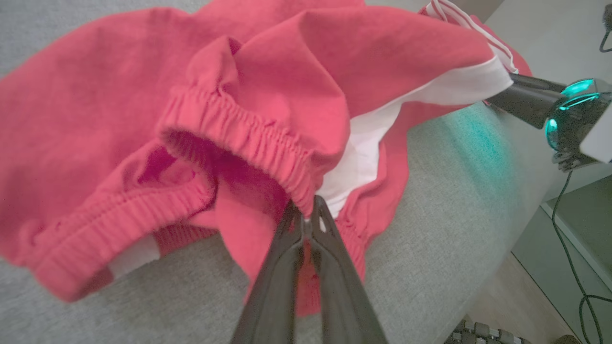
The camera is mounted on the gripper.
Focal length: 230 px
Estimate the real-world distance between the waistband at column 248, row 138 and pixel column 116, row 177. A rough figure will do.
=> 5 centimetres
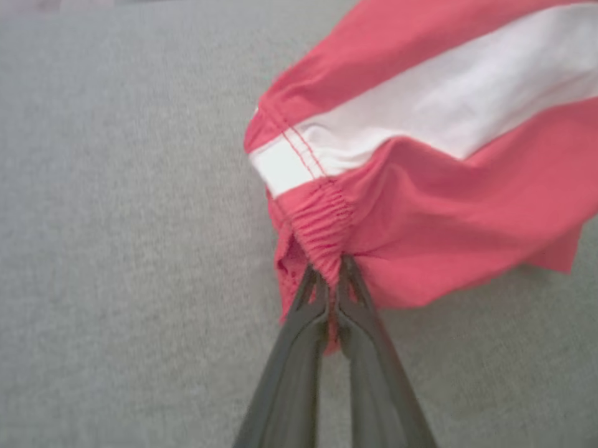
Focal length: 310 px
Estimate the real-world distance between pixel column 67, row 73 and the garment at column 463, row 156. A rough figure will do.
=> 26 centimetres
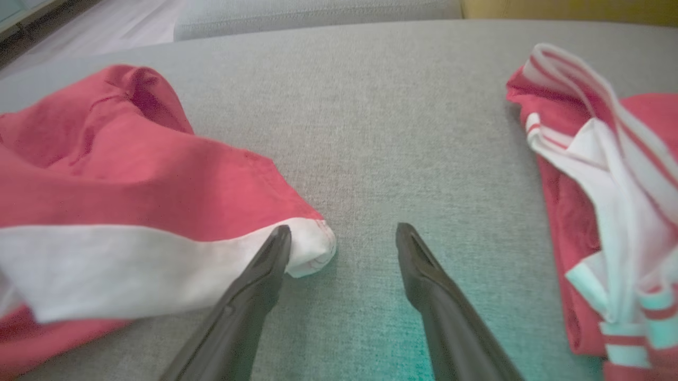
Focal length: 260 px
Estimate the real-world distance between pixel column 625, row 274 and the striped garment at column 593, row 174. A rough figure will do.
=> 5 centimetres
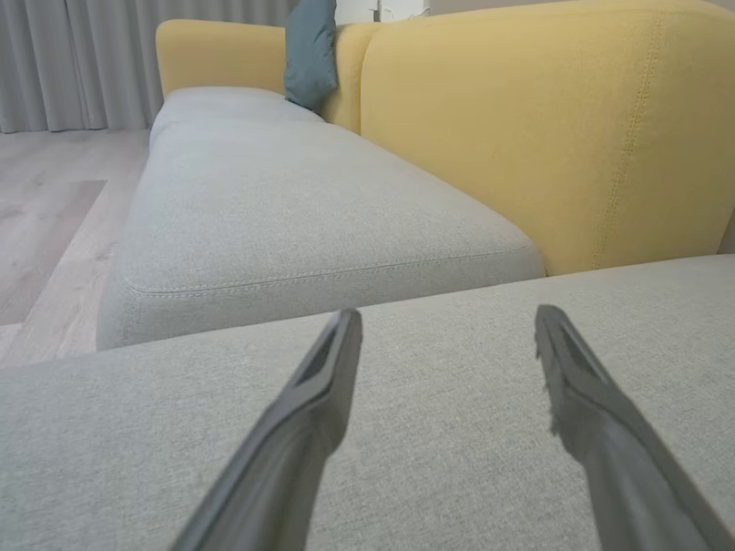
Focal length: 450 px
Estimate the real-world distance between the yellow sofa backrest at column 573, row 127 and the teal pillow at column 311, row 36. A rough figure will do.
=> 135 centimetres
